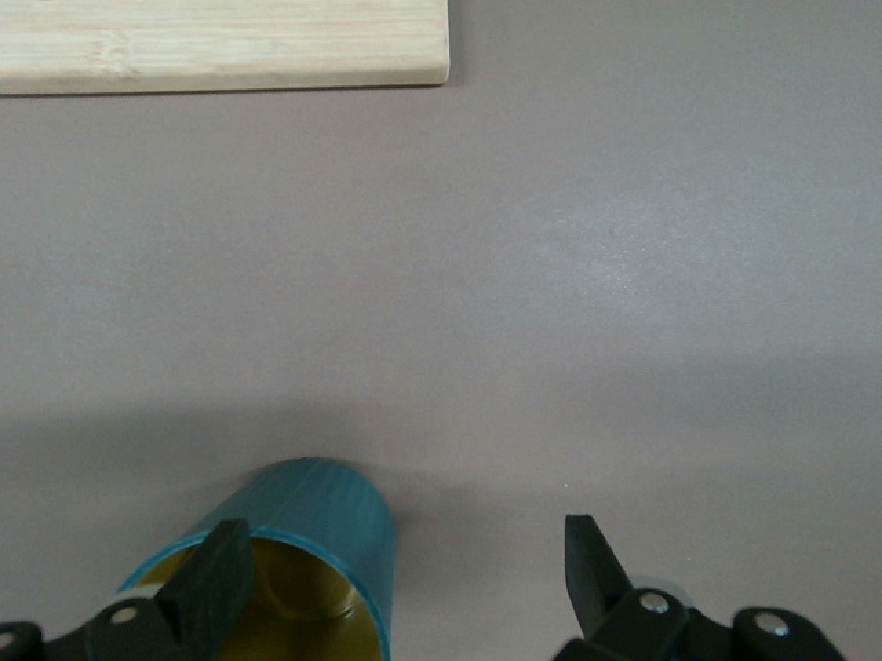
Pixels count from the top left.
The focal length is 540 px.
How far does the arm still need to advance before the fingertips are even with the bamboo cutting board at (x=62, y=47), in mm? 76
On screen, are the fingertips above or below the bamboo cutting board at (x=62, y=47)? below
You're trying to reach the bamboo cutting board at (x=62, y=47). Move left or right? left
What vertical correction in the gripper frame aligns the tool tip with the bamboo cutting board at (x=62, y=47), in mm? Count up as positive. 170
